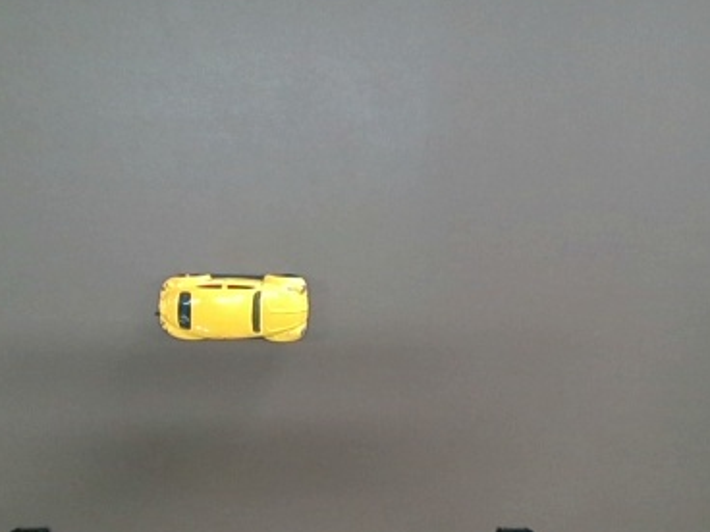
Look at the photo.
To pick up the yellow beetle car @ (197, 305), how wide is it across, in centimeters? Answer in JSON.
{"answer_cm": 4.4}

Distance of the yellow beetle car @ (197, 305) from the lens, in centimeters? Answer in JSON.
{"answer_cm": 52.3}

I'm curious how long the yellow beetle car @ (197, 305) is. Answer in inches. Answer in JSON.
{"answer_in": 4.2}

